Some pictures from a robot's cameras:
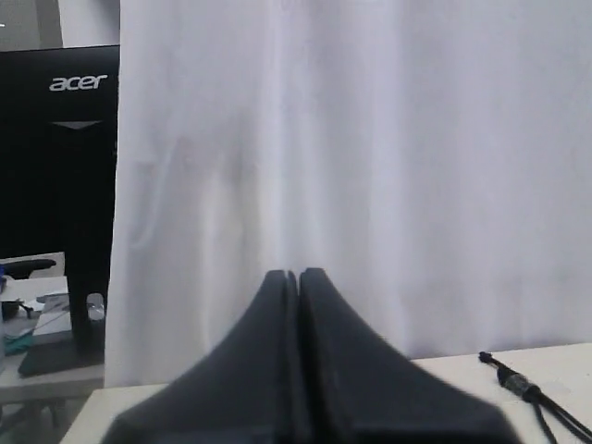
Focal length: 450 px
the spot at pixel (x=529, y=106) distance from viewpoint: 70.2 centimetres.
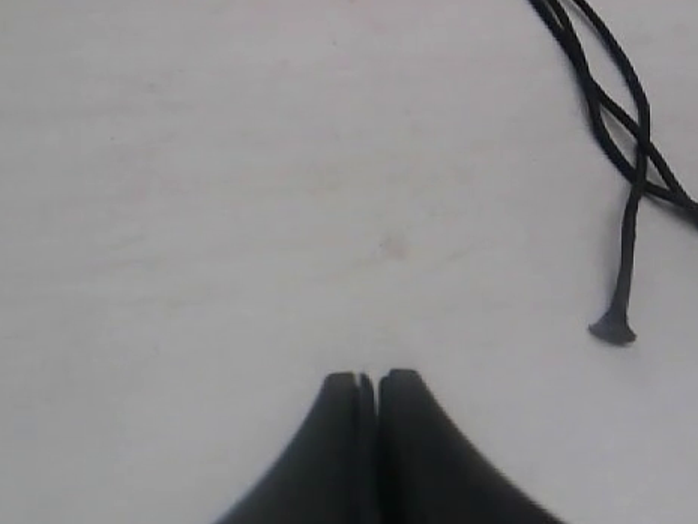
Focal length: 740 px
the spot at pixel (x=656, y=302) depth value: 40.7 centimetres.
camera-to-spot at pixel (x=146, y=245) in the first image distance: 66.6 centimetres.
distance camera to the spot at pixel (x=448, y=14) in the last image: 52.4 centimetres.
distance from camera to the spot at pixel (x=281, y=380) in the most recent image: 35.5 centimetres.
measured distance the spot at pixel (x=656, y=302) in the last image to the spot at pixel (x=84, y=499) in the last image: 30.5 centimetres.
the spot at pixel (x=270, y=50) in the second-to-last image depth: 65.2 centimetres.
